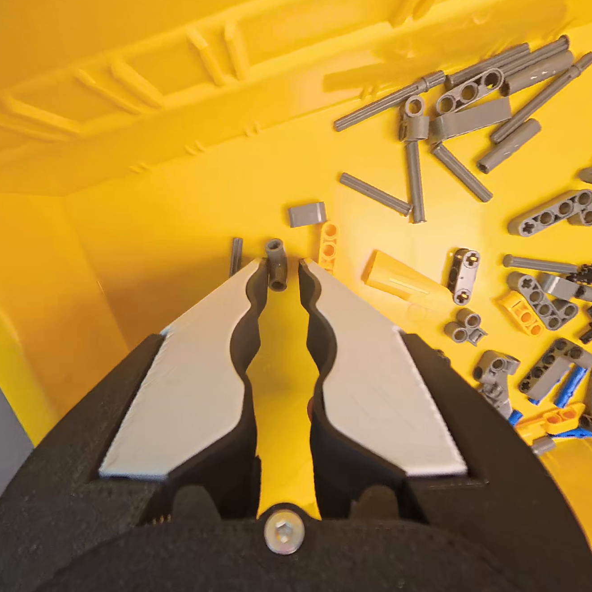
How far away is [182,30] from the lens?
0.067m

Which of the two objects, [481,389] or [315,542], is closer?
[315,542]

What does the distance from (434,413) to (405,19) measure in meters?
0.093

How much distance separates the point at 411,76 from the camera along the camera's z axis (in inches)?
5.26

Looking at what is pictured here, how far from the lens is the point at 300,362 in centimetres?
16.8

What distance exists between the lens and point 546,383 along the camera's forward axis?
0.169 metres

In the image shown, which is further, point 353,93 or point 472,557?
point 353,93

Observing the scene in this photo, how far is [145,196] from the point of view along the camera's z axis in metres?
0.146

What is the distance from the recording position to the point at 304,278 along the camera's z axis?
127mm

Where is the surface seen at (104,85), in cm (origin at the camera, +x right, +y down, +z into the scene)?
(-4.1, -4.5, 7.6)

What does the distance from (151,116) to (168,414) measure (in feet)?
0.255

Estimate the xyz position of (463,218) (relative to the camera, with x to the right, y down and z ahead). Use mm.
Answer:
(70, -32, 152)

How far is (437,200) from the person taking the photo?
0.492 ft

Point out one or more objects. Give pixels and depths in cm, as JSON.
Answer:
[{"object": "small grey connector", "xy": [275, 263], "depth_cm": 14.6}, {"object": "yellow bin", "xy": [138, 63], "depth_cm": 7.3}]

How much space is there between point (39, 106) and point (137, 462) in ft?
0.253

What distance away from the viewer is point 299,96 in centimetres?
11.7

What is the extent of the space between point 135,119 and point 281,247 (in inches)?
2.63
